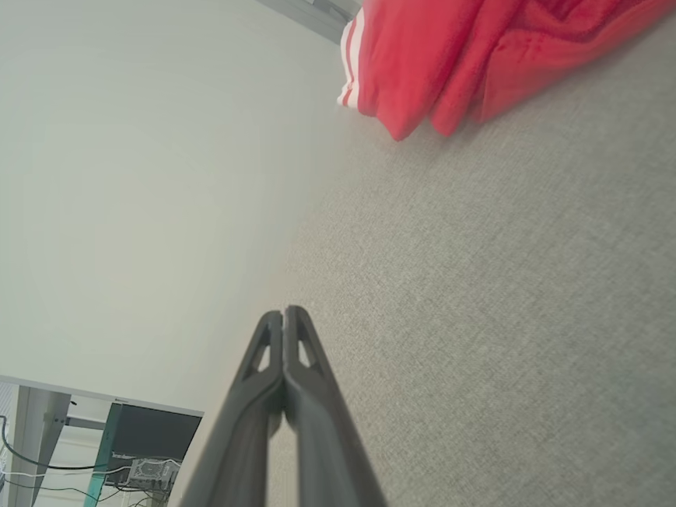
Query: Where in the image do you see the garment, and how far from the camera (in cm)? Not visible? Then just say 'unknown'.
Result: <484, 45>, 19 cm
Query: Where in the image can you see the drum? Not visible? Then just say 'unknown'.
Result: unknown
